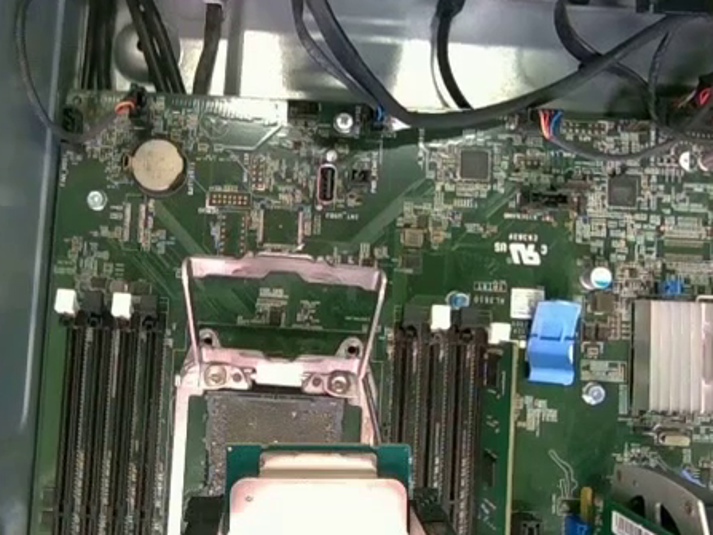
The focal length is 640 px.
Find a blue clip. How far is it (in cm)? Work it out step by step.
Location: (551, 342)
Opposite edges: (549, 384), (555, 300)
Size in pixels = √((555 - 549)² + (384 - 300)²) = 84 px
Real size ≈ 3.1 cm
Depth = focal length · real size / size in pixels = 640 · 3.1 / 84 = 23.6 cm
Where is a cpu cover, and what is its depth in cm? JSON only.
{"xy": [283, 304], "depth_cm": 24.3}
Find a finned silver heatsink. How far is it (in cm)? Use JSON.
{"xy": [701, 353], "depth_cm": 23.3}
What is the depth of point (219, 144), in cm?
24.8
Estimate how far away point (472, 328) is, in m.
0.228
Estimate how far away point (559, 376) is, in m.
0.234
